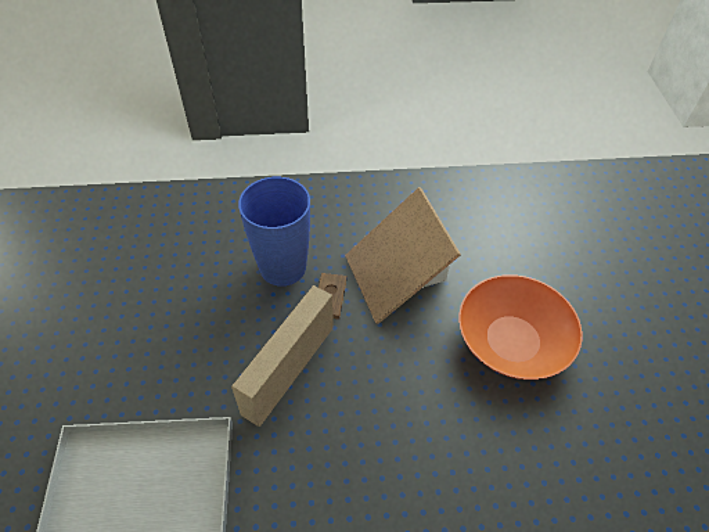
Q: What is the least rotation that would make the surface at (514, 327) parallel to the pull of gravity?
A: ~90°
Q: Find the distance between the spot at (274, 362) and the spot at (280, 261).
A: ~6 inches
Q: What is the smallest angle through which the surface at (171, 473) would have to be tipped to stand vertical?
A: ~90°
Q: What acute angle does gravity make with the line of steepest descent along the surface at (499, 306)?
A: ~57°
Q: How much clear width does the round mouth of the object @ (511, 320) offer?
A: ~6 inches
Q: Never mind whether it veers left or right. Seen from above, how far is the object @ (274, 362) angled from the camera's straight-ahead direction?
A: ~30°
